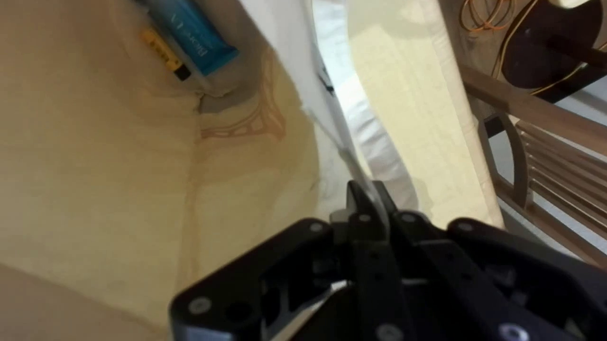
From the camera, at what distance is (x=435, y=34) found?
0.45 meters

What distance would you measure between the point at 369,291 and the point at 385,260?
0.02 metres

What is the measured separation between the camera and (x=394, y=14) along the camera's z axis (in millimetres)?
425

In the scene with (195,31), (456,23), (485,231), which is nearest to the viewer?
(485,231)

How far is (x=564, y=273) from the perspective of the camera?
0.318 feet

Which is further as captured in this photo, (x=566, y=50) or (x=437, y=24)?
(x=566, y=50)

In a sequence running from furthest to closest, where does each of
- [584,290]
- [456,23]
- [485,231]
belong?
[456,23]
[485,231]
[584,290]

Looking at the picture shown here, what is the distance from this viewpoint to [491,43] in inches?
52.85

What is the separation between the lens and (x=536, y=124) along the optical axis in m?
0.69

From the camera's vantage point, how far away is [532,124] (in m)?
0.70

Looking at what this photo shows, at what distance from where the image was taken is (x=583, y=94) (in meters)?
1.35

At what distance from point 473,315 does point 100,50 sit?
38.6 cm

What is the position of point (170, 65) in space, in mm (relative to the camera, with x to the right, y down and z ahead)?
(-154, -121, 396)

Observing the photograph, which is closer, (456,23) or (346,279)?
(346,279)

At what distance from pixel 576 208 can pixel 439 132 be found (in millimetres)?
538

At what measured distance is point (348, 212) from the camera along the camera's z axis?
0.14m

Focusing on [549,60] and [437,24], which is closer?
[437,24]

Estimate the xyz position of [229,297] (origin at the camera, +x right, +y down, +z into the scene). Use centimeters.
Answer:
(-1.9, 3.2, 8.8)

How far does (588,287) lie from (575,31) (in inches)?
65.46

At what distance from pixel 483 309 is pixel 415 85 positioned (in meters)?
0.45

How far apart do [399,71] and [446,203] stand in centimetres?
28.4

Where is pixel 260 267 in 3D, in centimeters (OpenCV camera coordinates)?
(-1.3, 2.8, 9.9)

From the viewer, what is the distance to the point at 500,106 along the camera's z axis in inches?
30.22
